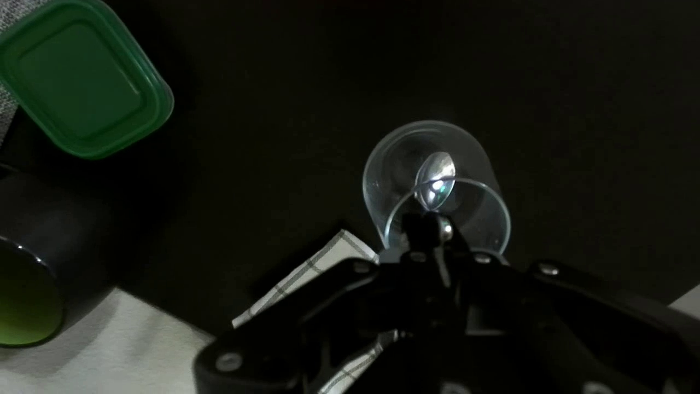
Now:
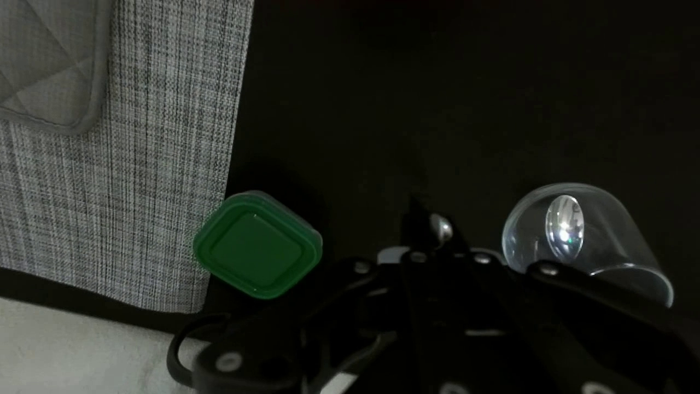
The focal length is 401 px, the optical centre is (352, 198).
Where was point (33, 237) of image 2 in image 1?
out of view
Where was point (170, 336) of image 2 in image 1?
out of view
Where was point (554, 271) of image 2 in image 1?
on the gripper
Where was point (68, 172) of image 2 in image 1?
out of view
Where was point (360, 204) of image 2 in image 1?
[234, 83]
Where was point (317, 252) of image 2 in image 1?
[161, 109]
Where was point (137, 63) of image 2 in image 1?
out of view
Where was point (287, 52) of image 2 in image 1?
out of view
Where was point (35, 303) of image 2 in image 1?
out of view
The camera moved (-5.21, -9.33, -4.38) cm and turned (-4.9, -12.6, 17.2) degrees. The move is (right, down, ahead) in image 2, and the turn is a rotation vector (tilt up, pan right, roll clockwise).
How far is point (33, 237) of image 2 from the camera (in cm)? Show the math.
Match in image 1: out of view, so can't triangulate
Depth ~ 36.8 cm
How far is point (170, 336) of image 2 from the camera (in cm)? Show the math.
Match in image 1: out of view, so can't triangulate
Depth ~ 43.3 cm
